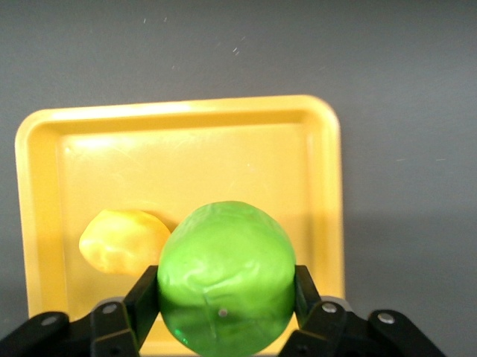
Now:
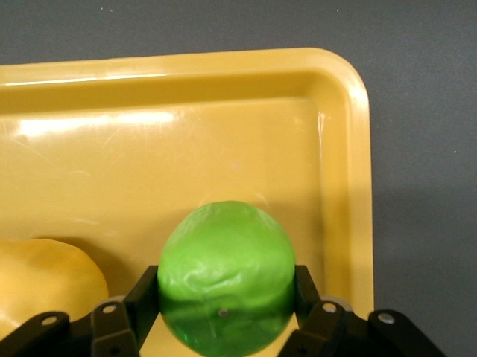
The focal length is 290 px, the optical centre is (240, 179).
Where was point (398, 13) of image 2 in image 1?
[360, 70]
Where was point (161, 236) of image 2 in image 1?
hidden
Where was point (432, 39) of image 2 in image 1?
[382, 86]
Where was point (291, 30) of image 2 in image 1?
[290, 80]
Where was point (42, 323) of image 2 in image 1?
on the gripper
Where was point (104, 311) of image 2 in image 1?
on the gripper
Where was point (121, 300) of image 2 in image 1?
on the gripper
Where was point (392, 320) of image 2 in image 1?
on the gripper
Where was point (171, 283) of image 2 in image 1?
moved
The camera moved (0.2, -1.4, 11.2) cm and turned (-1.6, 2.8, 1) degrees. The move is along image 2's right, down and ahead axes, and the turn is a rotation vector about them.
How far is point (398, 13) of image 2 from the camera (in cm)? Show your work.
Same point in image 1: (360, 70)
Lens distortion: small
Corrected for the turn = (360, 70) rotated by (1.6, -2.8, -1) degrees = (343, 61)
Parallax in x = 343 - 398 = -55 px
Pixels from centre = 343 - 240 = 103 px
Depth = (focal length × move right - pixels from centre × move ahead) / parallax = (290 × 0.2 - 103 × 11.2) / (-55) = (58 - 1153.6) / (-55) = -1095.6 / (-55) = 19.9 cm
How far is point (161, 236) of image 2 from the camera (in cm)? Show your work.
Same point in image 1: hidden, so can't triangulate
Depth ≈ 20.5 cm
